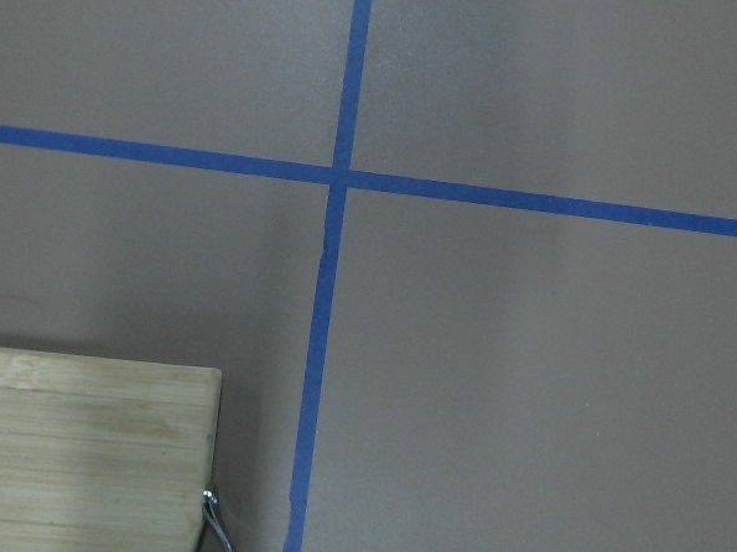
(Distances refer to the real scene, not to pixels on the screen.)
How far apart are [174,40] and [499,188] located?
20.6 cm

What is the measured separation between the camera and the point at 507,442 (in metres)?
0.323

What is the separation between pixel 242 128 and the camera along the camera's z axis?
32.9 cm

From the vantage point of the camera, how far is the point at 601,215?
0.332 meters

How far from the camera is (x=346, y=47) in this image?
1.093ft

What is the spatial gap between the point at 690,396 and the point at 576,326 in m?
0.078

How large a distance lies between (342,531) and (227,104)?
0.249 metres

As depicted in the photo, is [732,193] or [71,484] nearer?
[71,484]

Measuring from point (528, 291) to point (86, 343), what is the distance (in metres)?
0.250

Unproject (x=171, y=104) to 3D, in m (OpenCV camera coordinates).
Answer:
(-0.112, -0.098, 0.329)

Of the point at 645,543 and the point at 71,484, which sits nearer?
the point at 71,484

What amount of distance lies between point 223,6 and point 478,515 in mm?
325

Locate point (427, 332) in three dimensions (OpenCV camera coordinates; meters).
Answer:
(0.034, 0.032, 0.326)

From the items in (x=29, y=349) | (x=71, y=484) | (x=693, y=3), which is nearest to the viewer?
(x=71, y=484)

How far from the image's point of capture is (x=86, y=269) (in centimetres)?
32.2

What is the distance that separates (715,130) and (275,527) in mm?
344

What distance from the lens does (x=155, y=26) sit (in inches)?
13.02

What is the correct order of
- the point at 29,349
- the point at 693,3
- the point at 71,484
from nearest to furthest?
the point at 71,484, the point at 29,349, the point at 693,3

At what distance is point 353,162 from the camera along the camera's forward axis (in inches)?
12.98

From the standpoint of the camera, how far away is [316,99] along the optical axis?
1.086 ft

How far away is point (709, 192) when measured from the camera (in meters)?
0.335

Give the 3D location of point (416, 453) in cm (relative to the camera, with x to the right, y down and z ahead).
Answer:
(2.7, 10.0, 32.2)
